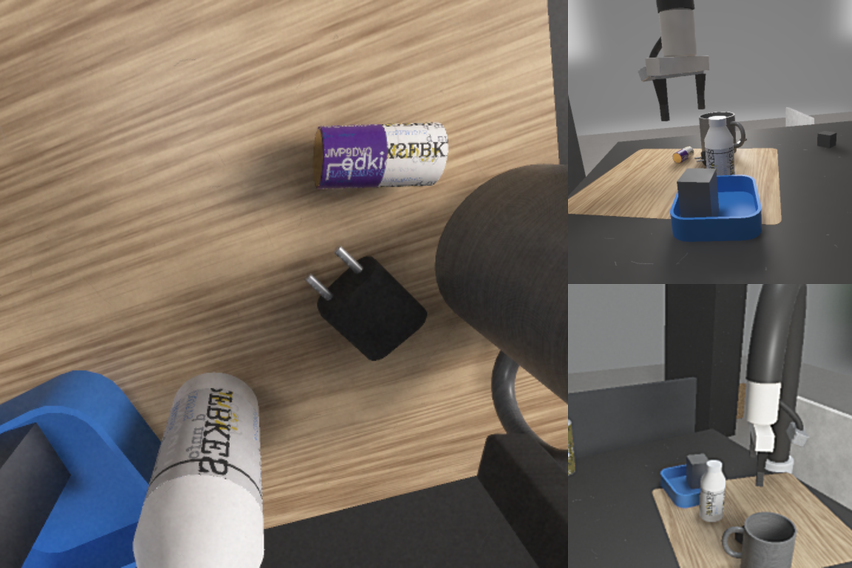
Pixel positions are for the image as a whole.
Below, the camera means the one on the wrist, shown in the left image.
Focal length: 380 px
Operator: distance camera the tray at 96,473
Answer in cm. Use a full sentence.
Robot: Seen from the camera, the tray at 96,473 lies at a depth of 22.9 centimetres.
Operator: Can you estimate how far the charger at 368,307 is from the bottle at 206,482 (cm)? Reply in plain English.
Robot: Straight-line distance, the bottle at 206,482 to the charger at 368,307: 10.1 centimetres.
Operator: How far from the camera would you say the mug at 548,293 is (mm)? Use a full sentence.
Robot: The range from the camera to the mug at 548,293 is 131 millimetres.
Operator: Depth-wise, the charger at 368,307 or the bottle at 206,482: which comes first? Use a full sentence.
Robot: Checking the charger at 368,307 against the bottle at 206,482, the one with less depth is the bottle.
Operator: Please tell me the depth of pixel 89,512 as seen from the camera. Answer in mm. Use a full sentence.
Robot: The depth of pixel 89,512 is 240 millimetres.
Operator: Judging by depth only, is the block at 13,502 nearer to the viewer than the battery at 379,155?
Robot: no
